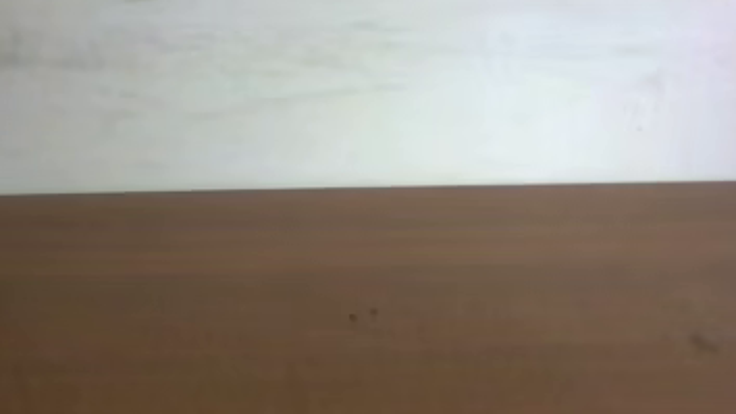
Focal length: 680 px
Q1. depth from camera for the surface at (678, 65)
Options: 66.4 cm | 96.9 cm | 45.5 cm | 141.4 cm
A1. 66.4 cm

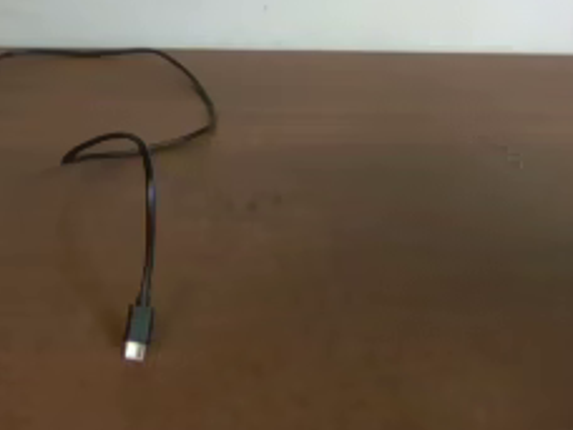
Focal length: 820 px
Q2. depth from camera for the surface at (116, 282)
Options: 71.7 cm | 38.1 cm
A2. 38.1 cm

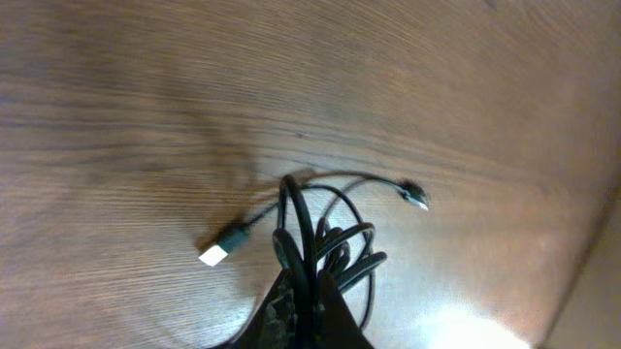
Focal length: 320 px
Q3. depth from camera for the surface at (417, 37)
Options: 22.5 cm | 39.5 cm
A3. 22.5 cm

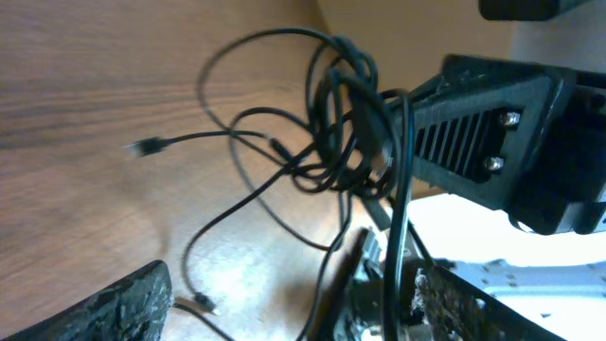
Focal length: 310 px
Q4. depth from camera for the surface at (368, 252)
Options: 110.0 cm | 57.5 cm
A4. 57.5 cm

